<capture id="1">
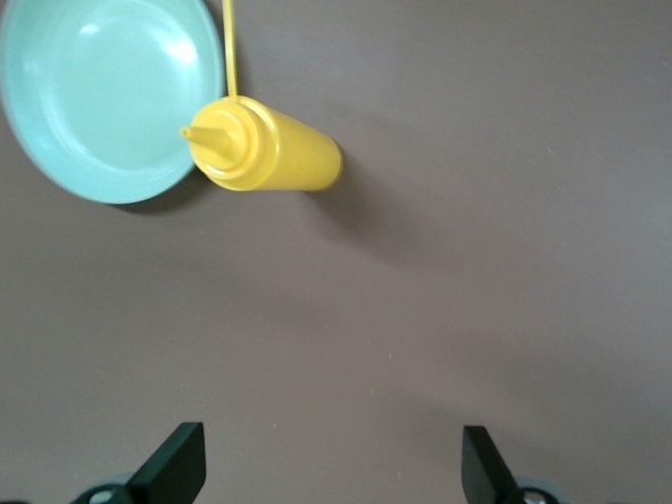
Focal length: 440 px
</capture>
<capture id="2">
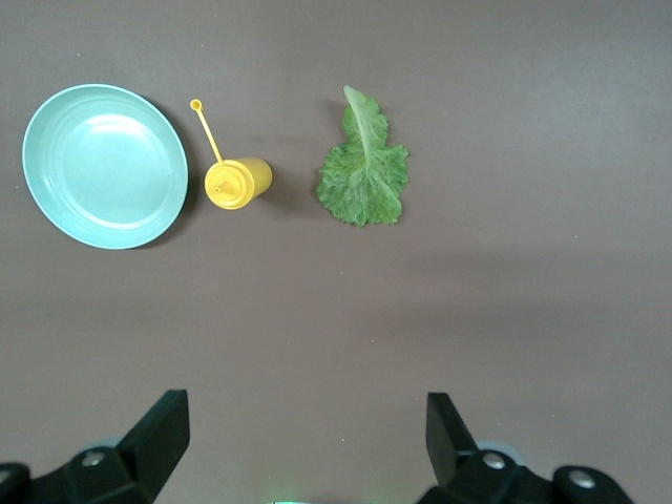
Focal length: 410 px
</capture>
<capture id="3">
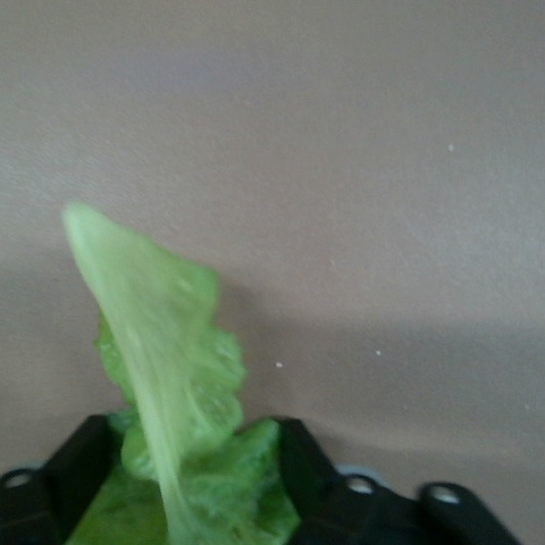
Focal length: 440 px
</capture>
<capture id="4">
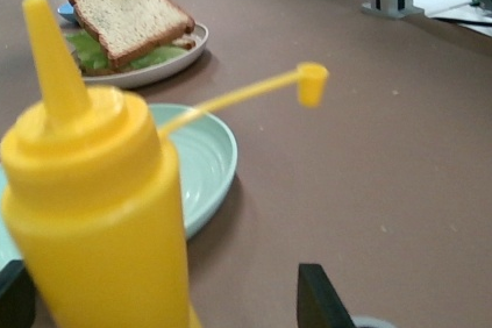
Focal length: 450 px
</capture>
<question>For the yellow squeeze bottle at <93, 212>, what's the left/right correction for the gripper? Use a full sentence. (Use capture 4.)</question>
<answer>In the left-right direction, the yellow squeeze bottle at <93, 212> is displaced from the claw by 1.3 cm left.</answer>
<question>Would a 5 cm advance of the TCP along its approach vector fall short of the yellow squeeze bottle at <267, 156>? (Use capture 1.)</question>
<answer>yep</answer>
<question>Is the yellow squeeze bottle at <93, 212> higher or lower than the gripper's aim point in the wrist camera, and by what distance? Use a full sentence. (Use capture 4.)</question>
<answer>To line the gripper up with the yellow squeeze bottle at <93, 212> in its own frame, it must move 4.3 cm up.</answer>
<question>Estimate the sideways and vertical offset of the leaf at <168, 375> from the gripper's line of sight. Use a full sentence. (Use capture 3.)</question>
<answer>To line the gripper up with the leaf at <168, 375>, it should move 0.5 cm left and 3.8 cm up.</answer>
